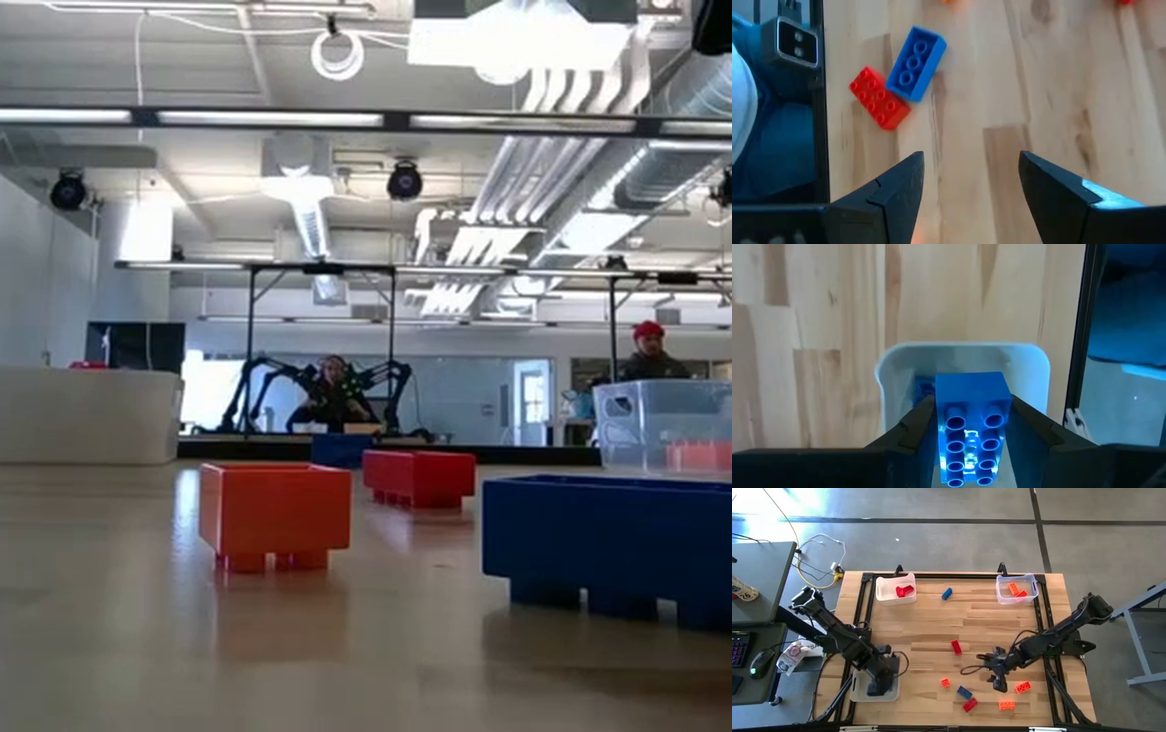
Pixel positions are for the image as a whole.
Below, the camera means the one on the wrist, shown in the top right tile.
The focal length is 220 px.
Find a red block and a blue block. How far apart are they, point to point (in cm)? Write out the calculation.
Red block: pixel (879, 97), depth: about 21.2 cm
Blue block: pixel (916, 61), depth: about 20.7 cm
Difference across the image: about 5.0 cm
Depth difference = 21.2 - 20.7 = 0.5 cm
Straight-line distance = sqrt(difference across the image^2 + depth difference^2) = sqrt(5.0^2 + 0.5^2) = 5.0 cm
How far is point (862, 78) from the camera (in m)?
0.218
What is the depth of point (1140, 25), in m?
0.169
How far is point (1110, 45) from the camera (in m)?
0.174
